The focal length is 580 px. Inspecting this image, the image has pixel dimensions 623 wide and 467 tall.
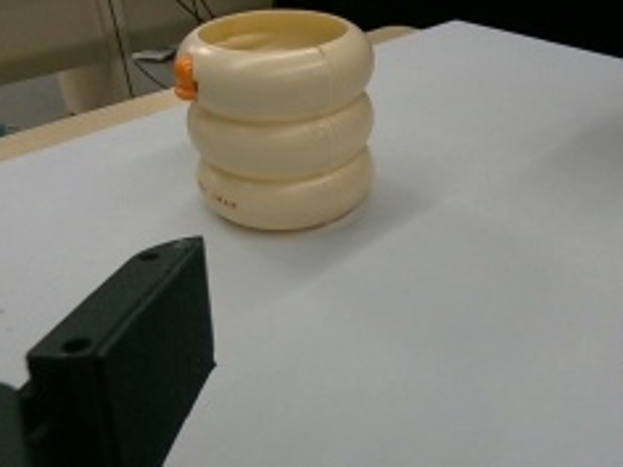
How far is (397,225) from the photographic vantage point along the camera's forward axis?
324mm

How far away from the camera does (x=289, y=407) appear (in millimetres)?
224

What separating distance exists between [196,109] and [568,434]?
0.23 m

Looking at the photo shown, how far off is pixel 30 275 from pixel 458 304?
0.702 ft

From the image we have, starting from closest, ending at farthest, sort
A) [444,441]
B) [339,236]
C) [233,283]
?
[444,441], [233,283], [339,236]

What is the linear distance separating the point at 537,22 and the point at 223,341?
1.05 meters

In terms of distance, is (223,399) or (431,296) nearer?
(223,399)

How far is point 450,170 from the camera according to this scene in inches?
14.71

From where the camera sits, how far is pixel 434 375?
23.1 centimetres

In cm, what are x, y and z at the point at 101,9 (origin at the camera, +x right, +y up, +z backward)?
(-57.3, 62.1, -164.7)

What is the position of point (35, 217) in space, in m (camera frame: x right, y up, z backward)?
(-0.159, 0.009, -0.353)

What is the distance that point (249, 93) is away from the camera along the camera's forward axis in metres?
0.27

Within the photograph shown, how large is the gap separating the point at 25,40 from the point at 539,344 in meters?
1.67

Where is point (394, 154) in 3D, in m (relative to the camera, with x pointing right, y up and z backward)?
(0.059, 0.055, -0.397)

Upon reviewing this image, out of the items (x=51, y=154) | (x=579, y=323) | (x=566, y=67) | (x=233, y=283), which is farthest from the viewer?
(x=566, y=67)

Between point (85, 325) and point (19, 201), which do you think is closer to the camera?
point (85, 325)

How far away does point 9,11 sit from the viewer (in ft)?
5.02

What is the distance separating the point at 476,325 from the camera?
0.25 m

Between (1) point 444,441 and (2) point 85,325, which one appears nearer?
(2) point 85,325

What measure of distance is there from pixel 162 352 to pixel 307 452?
0.14 metres

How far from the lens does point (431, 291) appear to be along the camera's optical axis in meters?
0.28

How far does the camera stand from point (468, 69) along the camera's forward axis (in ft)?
1.75

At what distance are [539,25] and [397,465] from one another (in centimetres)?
107.3
